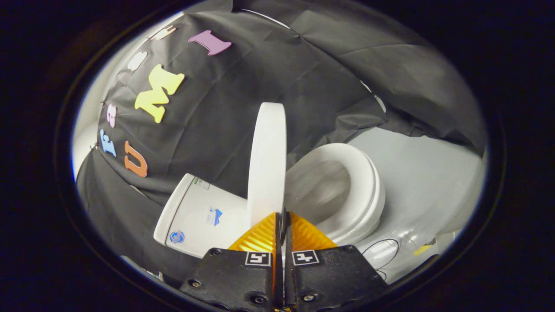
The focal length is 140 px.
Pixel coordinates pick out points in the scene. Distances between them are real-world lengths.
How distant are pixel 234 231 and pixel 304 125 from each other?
2.761 ft

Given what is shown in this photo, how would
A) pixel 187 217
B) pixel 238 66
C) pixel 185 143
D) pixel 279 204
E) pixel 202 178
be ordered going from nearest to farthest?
pixel 279 204, pixel 187 217, pixel 238 66, pixel 185 143, pixel 202 178

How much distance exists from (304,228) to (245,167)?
95.6cm

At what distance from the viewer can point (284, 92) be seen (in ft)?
2.62

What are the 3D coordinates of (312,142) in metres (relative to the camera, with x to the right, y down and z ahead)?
(0.231, -0.134, 1.026)

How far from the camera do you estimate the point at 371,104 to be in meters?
0.73

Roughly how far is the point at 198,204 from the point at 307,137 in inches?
33.56

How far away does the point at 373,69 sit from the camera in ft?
1.32

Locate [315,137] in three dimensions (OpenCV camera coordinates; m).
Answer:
(0.255, -0.177, 1.007)

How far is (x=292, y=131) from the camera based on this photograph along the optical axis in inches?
37.54

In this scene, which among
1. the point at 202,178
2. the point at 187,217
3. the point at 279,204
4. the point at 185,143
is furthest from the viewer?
the point at 202,178

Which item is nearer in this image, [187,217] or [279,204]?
[279,204]

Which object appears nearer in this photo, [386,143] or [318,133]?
[386,143]

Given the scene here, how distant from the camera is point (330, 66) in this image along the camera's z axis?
1.964ft

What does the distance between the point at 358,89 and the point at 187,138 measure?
1.16m

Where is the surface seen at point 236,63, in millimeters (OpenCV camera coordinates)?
(-268, -647, 610)

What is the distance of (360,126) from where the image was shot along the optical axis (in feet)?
2.77

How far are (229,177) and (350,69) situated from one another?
1.16m

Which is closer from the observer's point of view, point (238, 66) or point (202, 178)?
point (238, 66)

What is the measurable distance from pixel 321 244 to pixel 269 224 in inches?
2.10

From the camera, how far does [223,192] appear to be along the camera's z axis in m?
0.54

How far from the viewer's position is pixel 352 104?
0.80 meters

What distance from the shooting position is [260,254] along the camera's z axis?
0.225ft
